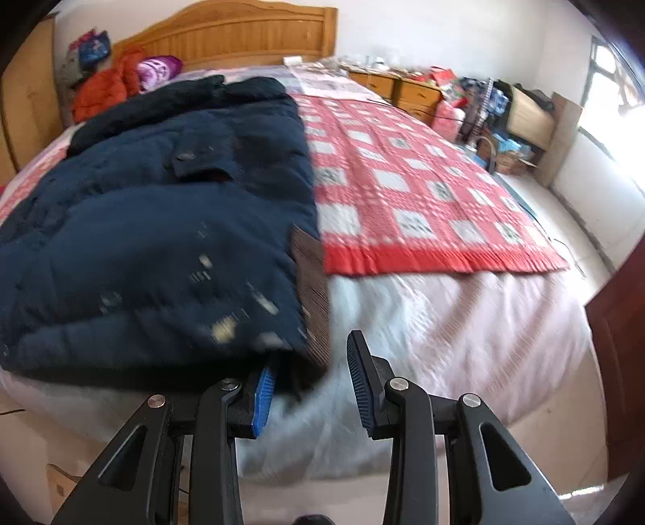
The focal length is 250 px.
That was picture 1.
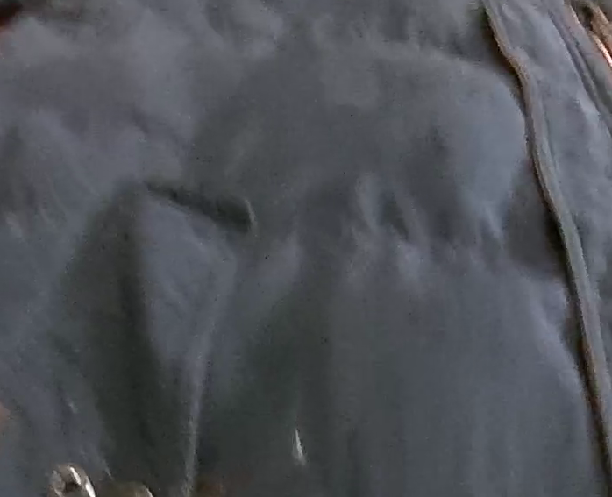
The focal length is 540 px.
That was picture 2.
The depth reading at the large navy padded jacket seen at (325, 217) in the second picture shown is 0.21 m.
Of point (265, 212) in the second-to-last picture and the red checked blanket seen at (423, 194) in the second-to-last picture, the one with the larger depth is the red checked blanket seen at (423, 194) in the second-to-last picture.
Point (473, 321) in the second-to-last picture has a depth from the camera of 0.17 m.
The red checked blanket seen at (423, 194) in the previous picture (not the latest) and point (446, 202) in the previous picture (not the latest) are 0.03 m apart.
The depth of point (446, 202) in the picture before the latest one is 0.28 m.
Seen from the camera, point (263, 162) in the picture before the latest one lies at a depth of 0.21 m.
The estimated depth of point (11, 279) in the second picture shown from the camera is 0.18 m.
